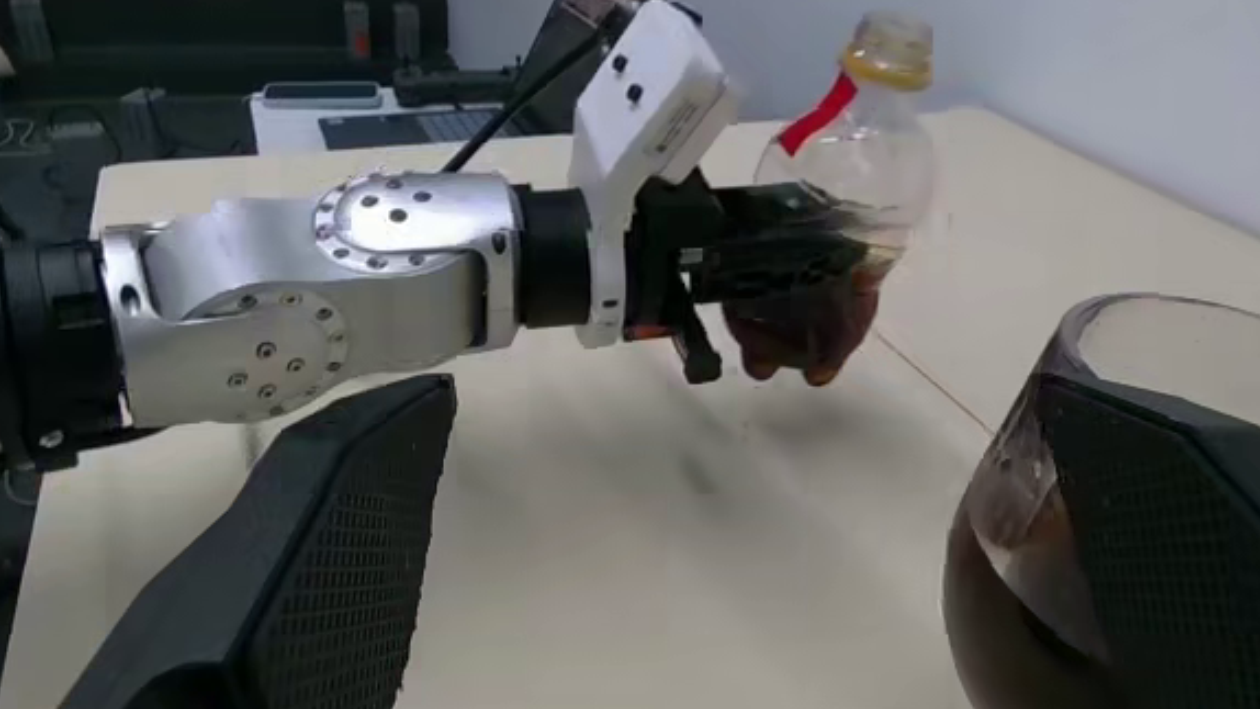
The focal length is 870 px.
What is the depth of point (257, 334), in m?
0.25
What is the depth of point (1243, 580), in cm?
6.8
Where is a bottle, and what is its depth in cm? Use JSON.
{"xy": [859, 154], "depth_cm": 31.1}
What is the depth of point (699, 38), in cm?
26.0
